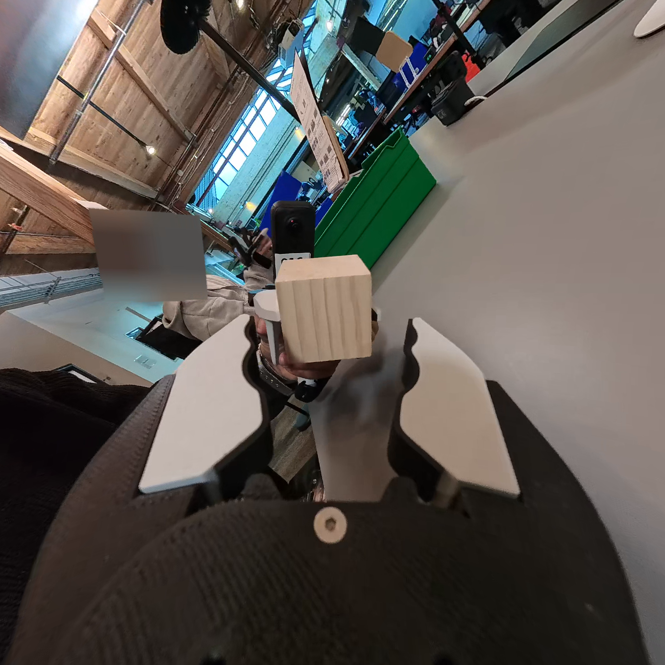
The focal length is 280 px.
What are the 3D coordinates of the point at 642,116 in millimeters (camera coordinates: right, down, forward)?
(213, -148, 192)

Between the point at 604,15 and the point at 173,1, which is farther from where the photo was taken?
the point at 173,1

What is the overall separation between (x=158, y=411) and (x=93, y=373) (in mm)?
4406

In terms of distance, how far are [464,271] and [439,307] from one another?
41 mm

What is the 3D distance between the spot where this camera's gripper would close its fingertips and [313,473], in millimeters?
257

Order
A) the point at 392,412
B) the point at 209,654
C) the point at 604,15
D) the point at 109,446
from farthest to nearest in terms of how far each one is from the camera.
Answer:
the point at 604,15
the point at 392,412
the point at 109,446
the point at 209,654

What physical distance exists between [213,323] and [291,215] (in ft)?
3.015

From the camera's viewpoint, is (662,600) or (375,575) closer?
(375,575)

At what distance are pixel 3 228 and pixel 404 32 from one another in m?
5.896

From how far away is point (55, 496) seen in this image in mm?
237

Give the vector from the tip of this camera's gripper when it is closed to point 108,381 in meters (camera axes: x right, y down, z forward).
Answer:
(-2.780, 0.615, 3.313)

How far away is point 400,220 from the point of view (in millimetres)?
458

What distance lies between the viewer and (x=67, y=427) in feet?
0.959

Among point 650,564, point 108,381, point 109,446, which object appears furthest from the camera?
point 108,381

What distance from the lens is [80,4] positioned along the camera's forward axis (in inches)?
61.55

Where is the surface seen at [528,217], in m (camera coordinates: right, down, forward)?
(0.160, -0.094, 0.228)

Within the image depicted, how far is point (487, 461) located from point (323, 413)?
270 millimetres

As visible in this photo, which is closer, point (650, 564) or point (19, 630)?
point (19, 630)

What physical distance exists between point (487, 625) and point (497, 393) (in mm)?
58

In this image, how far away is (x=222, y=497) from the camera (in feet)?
0.218

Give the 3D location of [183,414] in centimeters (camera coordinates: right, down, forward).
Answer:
(-4.1, 2.2, 7.6)

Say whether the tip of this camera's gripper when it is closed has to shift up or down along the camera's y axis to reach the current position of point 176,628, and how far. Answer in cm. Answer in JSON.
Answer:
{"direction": "down", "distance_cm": 4.9}

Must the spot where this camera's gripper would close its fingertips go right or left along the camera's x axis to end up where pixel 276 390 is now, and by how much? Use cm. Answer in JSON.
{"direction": "left", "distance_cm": 6.7}

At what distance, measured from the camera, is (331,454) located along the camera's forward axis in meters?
0.263

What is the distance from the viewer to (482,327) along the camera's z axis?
20.1 cm

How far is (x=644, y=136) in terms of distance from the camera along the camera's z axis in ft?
0.596

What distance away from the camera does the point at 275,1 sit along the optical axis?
476.8 centimetres
